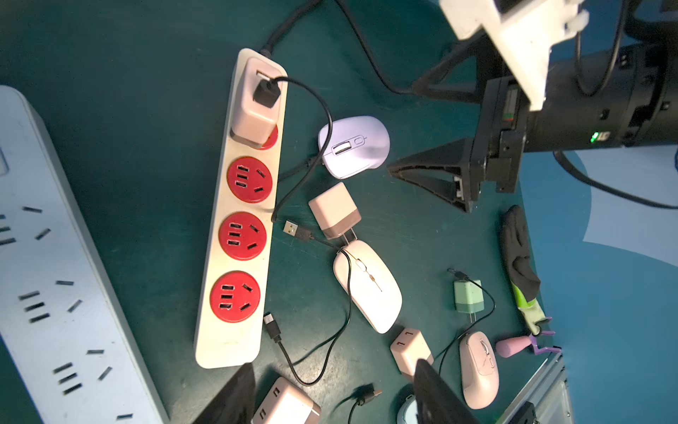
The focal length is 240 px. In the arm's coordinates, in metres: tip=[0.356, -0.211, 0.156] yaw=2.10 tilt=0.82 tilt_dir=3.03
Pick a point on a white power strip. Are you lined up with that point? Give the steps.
White power strip: at (227, 336)
Going straight down, the gripper lands at: (258, 317)
Gap right in the picture ~ -0.022 m
Gap up in the picture ~ -0.010 m
Picture right, in the arm's axes = (cos(yaw), sin(yaw)) = (cos(2.10), sin(2.10)) = (-0.505, 0.863)
Picture up, in the arm's axes = (-sin(yaw), cos(yaw)) = (-0.863, -0.505)
Move = gap right * picture right + gap up * picture up = -0.022 * (-0.505, 0.863) + (-0.010) * (-0.863, -0.505) = (0.020, -0.014) m
Target = tip + move = (0.356, -0.211) + (0.020, -0.014) = (0.376, -0.225) m
Length of the move = sqrt(0.020**2 + (-0.014)**2) = 0.024 m
Lined up (within 0.02 m)? 0.024 >= 0.02, so no
